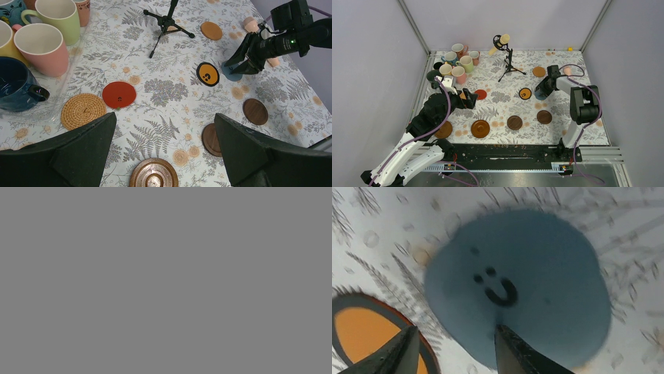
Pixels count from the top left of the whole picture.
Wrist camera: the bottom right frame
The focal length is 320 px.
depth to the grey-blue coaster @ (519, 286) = 13.5 centimeters
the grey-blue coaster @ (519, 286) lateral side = right
